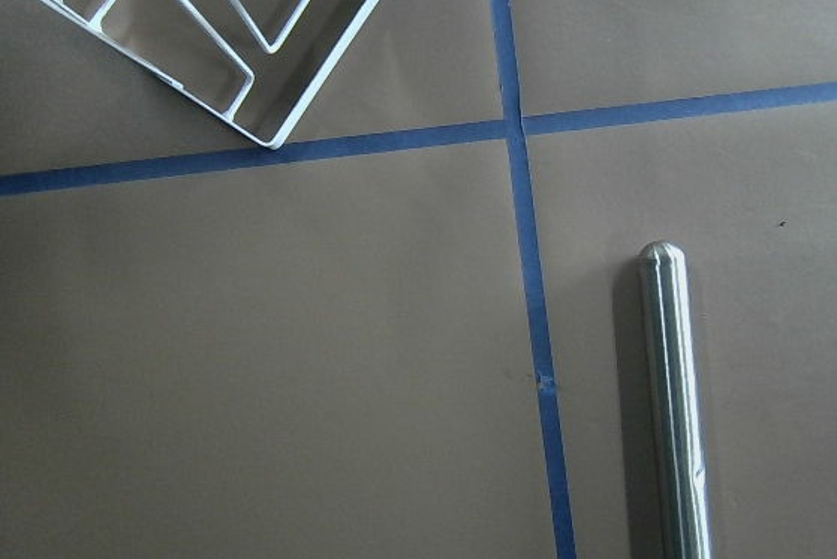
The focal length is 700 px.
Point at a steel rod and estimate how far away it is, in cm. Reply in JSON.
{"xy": [674, 418], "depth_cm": 34.8}
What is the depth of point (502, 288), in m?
0.358
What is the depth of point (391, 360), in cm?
35.5
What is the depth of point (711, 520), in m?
0.368
